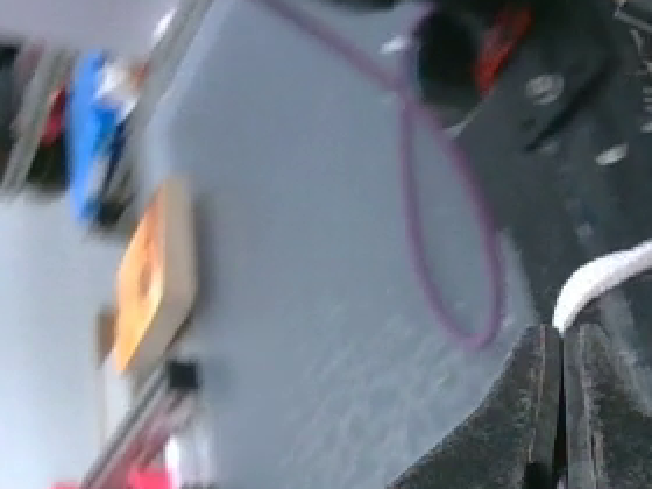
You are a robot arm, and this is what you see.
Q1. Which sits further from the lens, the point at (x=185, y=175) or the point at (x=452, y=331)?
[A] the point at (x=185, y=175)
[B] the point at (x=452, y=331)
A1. [A]

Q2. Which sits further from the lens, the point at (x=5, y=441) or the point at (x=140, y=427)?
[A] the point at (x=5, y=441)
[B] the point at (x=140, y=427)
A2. [A]

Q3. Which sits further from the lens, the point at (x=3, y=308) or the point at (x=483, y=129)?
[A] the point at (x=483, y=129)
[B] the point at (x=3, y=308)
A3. [B]

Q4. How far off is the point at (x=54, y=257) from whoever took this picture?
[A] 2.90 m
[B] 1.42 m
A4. [A]

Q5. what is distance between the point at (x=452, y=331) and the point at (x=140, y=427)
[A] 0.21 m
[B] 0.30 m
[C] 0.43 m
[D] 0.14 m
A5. [C]

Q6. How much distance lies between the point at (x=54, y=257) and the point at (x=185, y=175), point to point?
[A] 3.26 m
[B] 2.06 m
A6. [B]

